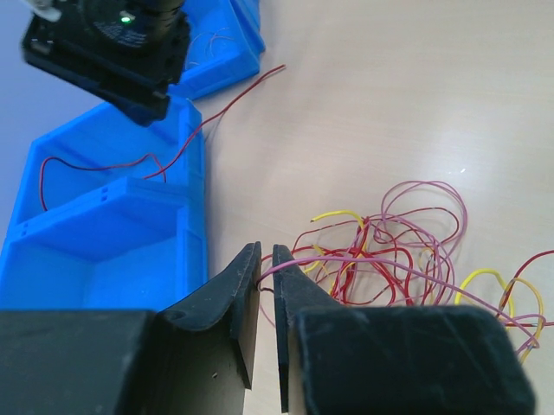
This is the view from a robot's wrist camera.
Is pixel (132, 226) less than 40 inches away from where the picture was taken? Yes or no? yes
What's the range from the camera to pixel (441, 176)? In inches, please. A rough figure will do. 13 inches from the camera.
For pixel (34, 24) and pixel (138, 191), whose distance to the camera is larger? The more distant is pixel (138, 191).
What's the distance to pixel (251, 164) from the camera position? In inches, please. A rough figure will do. Roughly 17 inches.
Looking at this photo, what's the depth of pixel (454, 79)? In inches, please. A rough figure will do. The camera is 14 inches from pixel (454, 79).
